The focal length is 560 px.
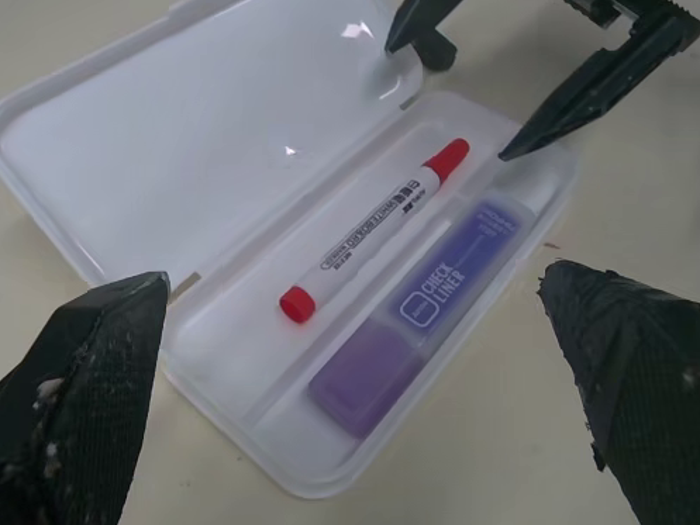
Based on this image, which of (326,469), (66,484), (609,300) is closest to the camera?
(66,484)

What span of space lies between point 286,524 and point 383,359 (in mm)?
62

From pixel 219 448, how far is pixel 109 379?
13.0 centimetres

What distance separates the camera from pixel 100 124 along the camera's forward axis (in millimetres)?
203

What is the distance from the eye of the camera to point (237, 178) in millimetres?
237

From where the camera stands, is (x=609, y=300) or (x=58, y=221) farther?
(x=58, y=221)

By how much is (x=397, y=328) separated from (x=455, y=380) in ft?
0.108

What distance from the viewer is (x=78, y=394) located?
0.209ft

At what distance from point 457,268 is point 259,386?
0.087 metres

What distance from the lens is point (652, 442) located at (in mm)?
75

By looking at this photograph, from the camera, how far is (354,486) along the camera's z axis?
0.187 meters

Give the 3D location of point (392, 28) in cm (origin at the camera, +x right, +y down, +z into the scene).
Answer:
(2.1, -11.6, 27.0)

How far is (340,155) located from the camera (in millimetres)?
263

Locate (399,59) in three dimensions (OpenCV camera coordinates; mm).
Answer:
(25, -105, 285)

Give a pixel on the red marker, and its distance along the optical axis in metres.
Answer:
[376,230], 0.240 metres

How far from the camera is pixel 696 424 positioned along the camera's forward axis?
6.7 centimetres

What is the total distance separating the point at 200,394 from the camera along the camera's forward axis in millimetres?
200

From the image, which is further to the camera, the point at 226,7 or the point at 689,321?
the point at 226,7

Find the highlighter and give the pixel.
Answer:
(426, 313)
